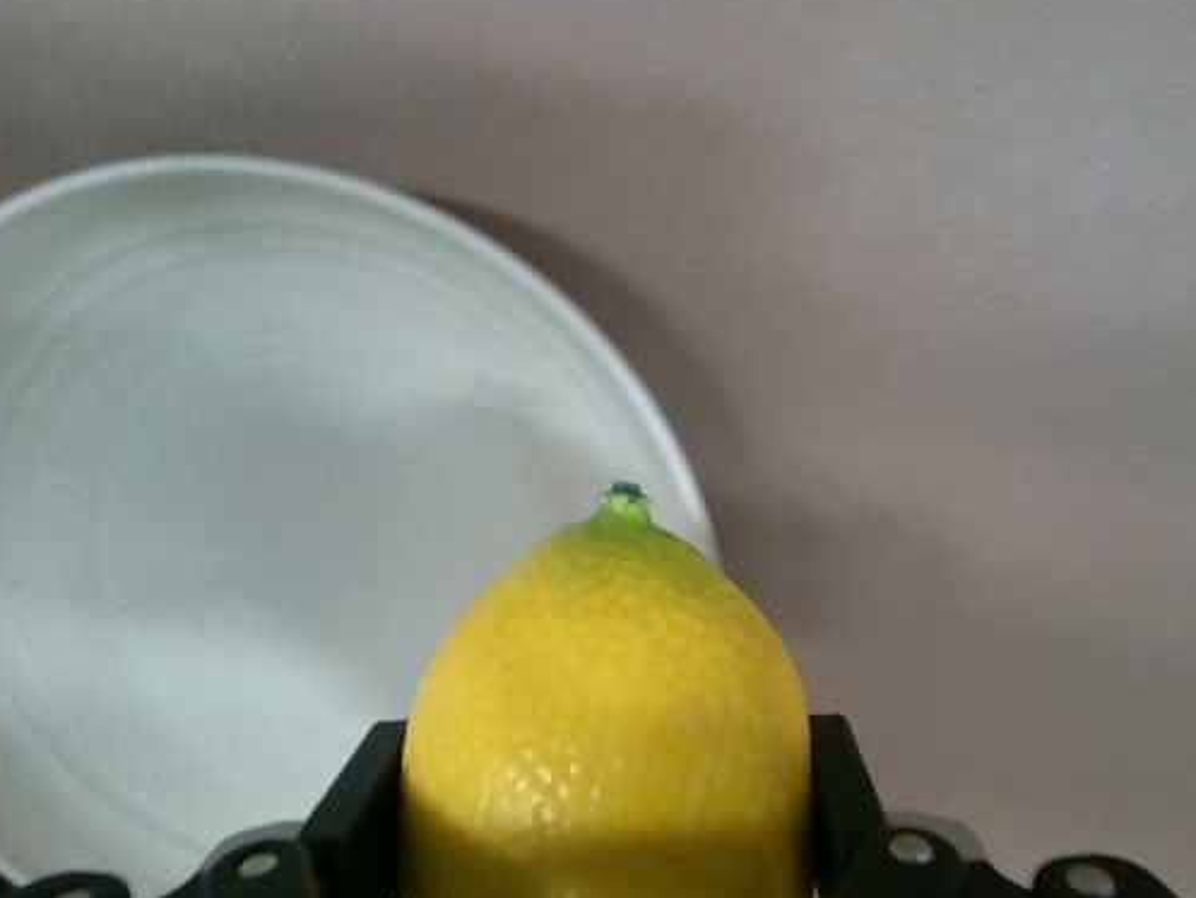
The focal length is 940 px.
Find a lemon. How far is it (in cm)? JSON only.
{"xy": [605, 790], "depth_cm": 11.5}
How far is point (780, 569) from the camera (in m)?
0.21
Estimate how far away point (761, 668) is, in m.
0.13
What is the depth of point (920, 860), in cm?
10.9
